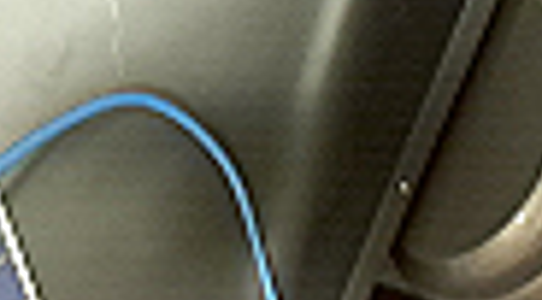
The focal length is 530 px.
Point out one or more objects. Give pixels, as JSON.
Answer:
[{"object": "blue cable", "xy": [220, 155]}]

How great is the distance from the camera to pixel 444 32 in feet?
0.602

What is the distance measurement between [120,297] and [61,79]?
0.281ft

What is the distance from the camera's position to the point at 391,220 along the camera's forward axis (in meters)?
0.195

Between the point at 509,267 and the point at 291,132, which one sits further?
the point at 291,132

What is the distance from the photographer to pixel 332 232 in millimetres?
209

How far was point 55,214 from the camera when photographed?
19.2cm

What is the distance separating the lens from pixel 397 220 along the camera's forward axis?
0.638 feet

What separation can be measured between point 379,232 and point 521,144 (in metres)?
0.060

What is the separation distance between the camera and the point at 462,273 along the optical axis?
6.83 inches

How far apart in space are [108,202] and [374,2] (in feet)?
0.415

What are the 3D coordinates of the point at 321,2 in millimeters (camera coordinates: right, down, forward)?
(20, -58, 207)

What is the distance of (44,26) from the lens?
182 millimetres

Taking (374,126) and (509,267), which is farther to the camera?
(374,126)

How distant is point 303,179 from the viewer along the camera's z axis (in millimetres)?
213

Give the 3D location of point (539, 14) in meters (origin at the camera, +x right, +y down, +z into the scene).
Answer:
(0.084, -0.042, 0.166)

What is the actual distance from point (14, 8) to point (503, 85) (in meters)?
0.166

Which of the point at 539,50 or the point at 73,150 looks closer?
the point at 539,50
